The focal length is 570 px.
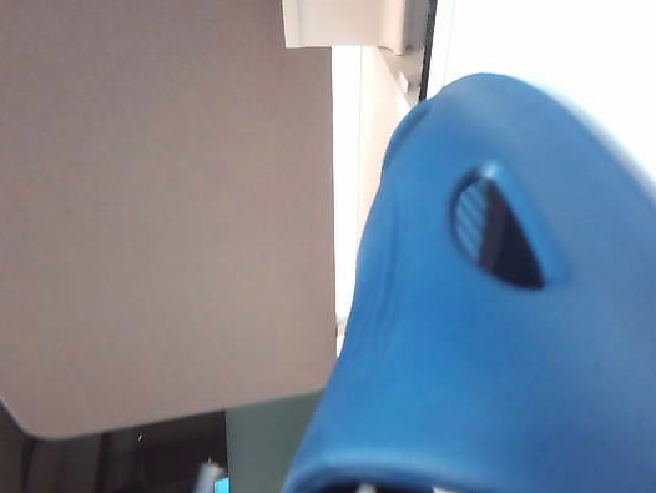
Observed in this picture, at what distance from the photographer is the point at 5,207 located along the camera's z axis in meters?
0.40

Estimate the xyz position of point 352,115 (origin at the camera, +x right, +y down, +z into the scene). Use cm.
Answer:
(1.8, -9.4, 40.9)

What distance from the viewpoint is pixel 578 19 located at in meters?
0.13

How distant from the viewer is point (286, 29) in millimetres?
322

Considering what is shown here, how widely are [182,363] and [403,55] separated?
38.7cm

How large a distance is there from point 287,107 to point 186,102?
0.07m

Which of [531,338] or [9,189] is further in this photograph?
[9,189]

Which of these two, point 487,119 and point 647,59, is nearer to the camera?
point 647,59

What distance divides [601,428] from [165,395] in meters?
0.54

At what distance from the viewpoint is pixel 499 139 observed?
14.9 centimetres

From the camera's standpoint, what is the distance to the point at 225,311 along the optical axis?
521 mm

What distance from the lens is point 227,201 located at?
438mm

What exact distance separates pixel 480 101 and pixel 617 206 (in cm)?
5.8

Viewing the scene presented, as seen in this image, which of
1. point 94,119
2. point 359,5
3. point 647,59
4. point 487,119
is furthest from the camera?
point 94,119

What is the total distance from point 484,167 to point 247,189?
1.004 ft

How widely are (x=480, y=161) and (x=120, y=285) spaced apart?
15.27 inches

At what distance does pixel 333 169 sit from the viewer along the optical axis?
1.441 feet

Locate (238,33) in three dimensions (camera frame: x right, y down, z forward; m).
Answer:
(-0.055, -0.131, 0.353)

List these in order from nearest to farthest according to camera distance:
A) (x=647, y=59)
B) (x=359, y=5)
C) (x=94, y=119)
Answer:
(x=647, y=59) → (x=359, y=5) → (x=94, y=119)

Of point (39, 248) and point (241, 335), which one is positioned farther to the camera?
point (241, 335)

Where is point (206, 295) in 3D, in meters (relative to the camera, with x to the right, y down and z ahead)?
(-0.107, 0.043, 0.500)

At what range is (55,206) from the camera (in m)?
0.41

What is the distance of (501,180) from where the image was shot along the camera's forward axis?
142mm
